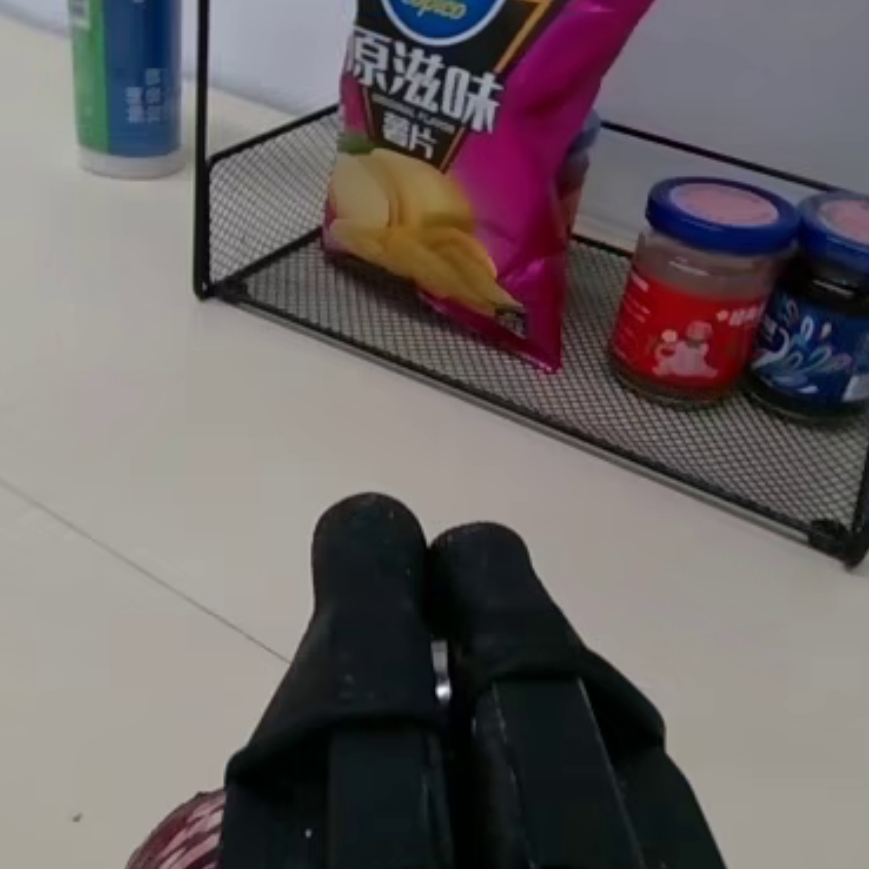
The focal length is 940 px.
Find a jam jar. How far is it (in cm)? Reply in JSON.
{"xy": [717, 241], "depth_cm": 35.2}
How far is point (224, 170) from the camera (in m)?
0.537
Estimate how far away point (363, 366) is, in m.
0.398
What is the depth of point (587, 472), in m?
0.356
